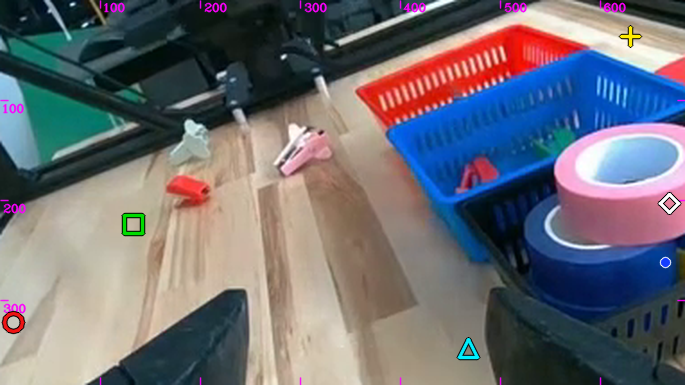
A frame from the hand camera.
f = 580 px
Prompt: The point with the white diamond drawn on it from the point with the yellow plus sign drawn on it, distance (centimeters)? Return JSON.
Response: {"answer_cm": 38.5}

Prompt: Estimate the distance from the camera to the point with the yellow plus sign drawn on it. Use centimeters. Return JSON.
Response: {"answer_cm": 55.6}

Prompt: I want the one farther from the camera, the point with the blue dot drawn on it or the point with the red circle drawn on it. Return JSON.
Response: {"answer": "point with the red circle drawn on it"}

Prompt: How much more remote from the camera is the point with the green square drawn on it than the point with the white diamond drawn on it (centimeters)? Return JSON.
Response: {"answer_cm": 33.2}

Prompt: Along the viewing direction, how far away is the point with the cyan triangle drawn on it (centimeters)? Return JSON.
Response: {"answer_cm": 29.3}

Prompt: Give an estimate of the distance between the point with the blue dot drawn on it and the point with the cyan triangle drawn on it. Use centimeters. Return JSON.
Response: {"answer_cm": 9.9}

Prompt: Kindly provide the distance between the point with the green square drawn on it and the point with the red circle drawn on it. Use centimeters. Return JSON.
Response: {"answer_cm": 13.9}

